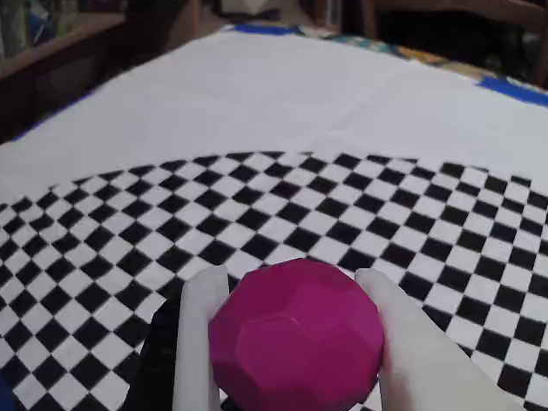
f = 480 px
1. Distance of the spot at x=332, y=86 from the lens, in mm? No need to be exact. Answer in a sentence.
It's about 525 mm away.
2. How far from the camera would you say the spot at x=188, y=243 is, in mm? No need to be exact. Tell me briefly.
321 mm or so.
3. Where along the depth axis is the spot at x=273, y=361, counting from the camera, in mm? No need to be exact. Answer in a sentence.
I'd estimate 81 mm.
4. What distance is the spot at x=155, y=222 from the camera at, in mm? No need to be exact. Tell me briefly.
340 mm from the camera.
